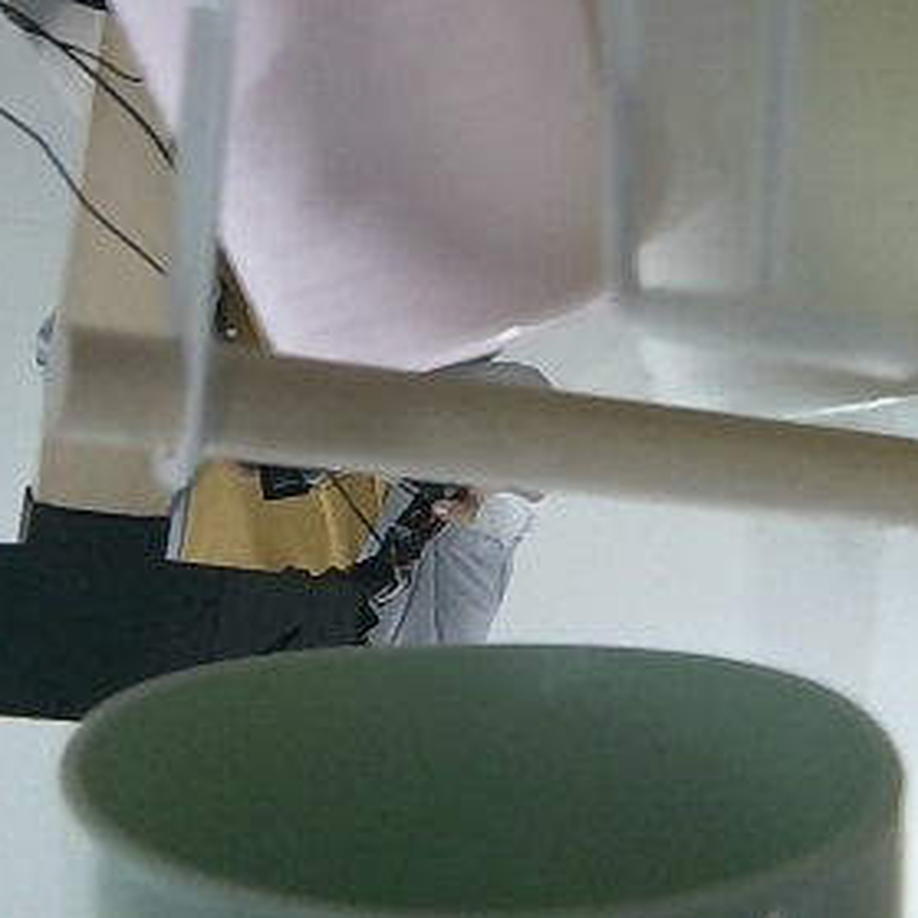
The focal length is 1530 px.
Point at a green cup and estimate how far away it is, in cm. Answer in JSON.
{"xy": [360, 843], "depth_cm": 16.7}
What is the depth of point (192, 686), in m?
0.164
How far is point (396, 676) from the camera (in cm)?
16.9
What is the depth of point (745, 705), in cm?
15.6
